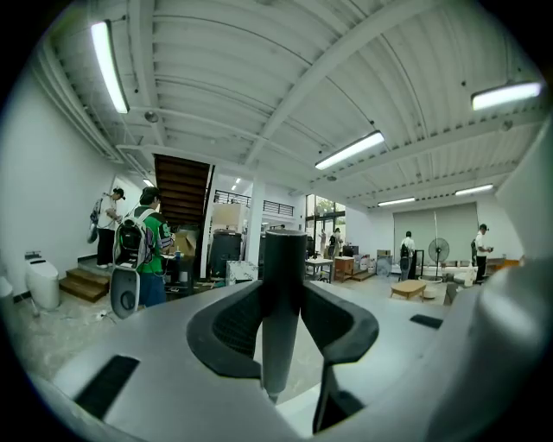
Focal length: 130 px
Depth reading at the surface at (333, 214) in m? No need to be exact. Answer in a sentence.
The camera is 5.8 m from the surface at (333, 214).
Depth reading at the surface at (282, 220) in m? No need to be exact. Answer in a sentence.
The camera is 6.2 m from the surface at (282, 220).
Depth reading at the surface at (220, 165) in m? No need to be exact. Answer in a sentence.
The camera is 2.4 m from the surface at (220, 165).
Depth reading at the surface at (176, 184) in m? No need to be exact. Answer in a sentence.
The camera is 2.7 m from the surface at (176, 184).
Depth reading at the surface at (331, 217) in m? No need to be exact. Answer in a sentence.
The camera is 5.9 m from the surface at (331, 217).
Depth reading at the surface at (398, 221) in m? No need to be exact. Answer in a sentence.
The camera is 4.4 m from the surface at (398, 221).
